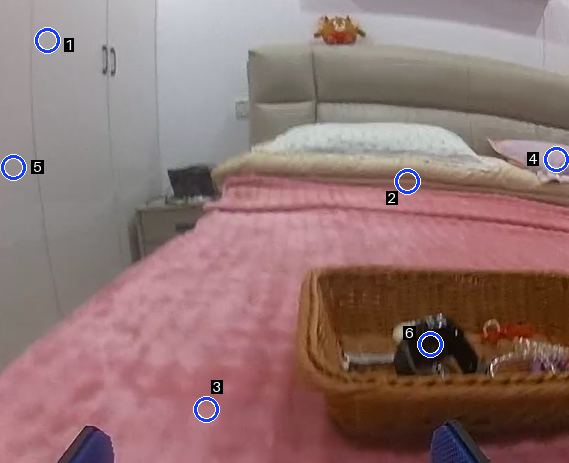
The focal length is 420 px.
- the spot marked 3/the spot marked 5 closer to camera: spot marked 3
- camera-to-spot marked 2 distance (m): 1.20
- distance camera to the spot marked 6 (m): 0.27
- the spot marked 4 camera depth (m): 1.17
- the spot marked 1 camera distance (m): 1.16
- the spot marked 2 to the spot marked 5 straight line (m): 1.17
